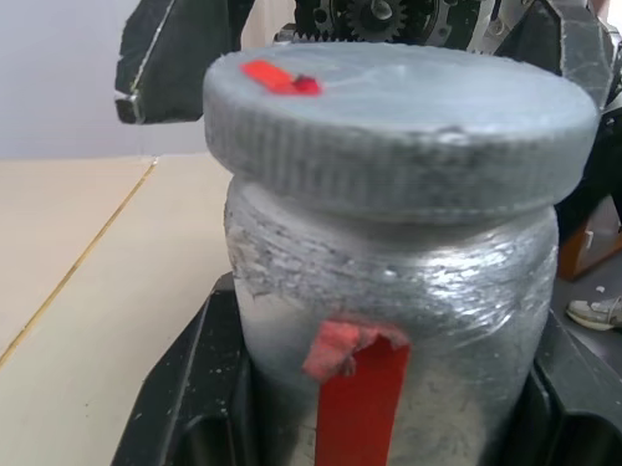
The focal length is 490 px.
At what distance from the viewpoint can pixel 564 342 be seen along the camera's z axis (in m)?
0.07

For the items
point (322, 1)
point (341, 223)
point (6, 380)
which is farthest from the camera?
point (6, 380)

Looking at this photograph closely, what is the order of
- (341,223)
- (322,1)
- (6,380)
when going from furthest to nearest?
(6,380), (322,1), (341,223)

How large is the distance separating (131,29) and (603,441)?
90 millimetres

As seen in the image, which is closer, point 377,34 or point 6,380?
point 377,34

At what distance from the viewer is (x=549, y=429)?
0.06m

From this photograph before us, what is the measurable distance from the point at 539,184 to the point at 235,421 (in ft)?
0.15

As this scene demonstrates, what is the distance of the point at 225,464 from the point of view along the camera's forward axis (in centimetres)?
6.1

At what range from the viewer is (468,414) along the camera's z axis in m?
0.06

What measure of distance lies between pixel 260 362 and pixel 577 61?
0.211ft

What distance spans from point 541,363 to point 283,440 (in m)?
0.04

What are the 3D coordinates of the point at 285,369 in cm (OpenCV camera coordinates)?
(-0.3, 1.7, 6.2)

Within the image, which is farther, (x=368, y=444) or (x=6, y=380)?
(x=6, y=380)

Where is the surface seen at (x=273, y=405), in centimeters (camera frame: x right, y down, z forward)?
(-0.5, 2.4, 6.6)

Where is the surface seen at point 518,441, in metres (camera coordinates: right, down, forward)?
(0.029, 0.029, 0.066)

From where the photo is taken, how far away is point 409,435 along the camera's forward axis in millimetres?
61

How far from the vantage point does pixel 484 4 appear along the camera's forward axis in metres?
0.12

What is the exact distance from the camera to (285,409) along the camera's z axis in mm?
65

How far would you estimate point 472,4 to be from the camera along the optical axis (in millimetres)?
122

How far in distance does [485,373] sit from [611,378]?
0.059 feet

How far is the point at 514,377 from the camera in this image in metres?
0.06

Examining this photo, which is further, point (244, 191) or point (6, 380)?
point (6, 380)
